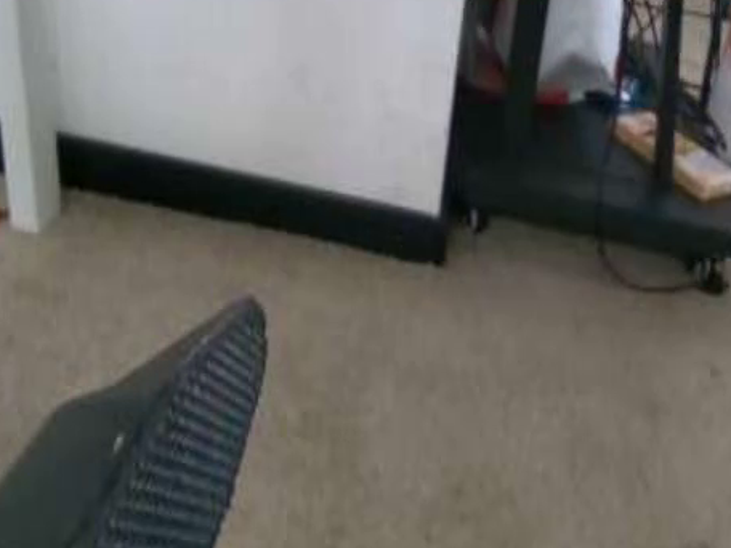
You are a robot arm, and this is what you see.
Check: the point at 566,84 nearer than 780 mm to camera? No.
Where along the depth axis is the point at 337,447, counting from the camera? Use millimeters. About 696 mm.
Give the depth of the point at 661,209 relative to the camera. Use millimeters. About 936 mm.
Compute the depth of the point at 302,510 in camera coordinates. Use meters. About 0.643 m.
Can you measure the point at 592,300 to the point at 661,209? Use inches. About 5.3 in.
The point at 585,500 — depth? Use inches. About 26.5 in.
